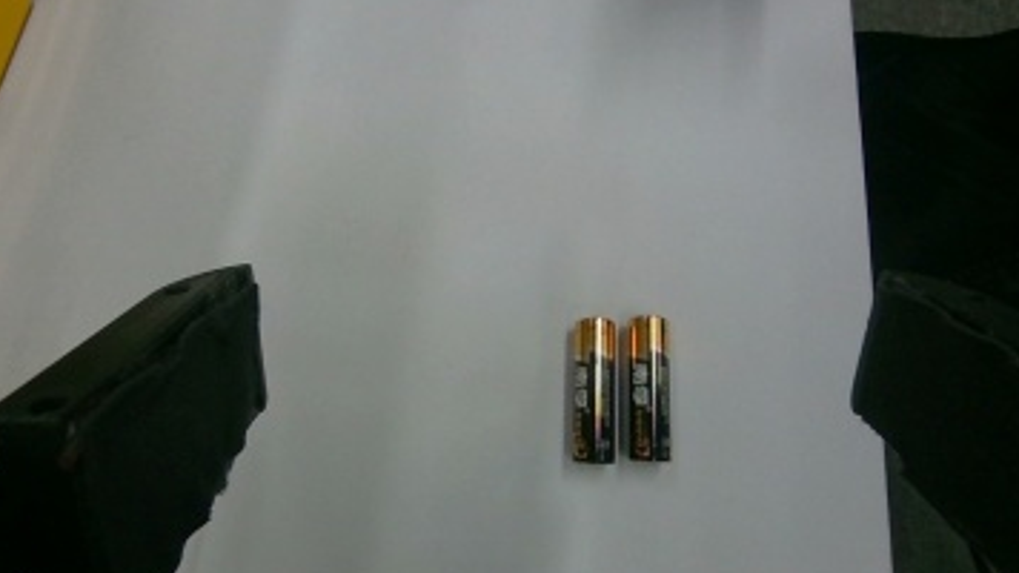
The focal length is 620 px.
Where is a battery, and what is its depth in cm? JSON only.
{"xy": [596, 348], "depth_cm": 21.6}
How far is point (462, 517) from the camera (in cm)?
21.0
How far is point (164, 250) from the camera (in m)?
0.245
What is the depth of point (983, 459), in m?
0.071
